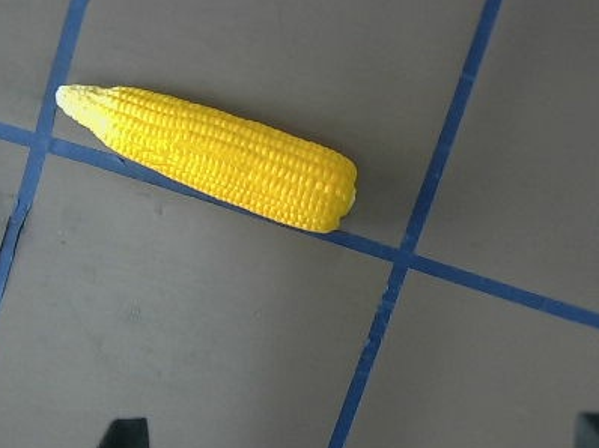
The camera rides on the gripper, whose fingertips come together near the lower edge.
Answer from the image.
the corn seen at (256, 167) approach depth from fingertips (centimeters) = 24.1
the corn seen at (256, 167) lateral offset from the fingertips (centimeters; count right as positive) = -3.8
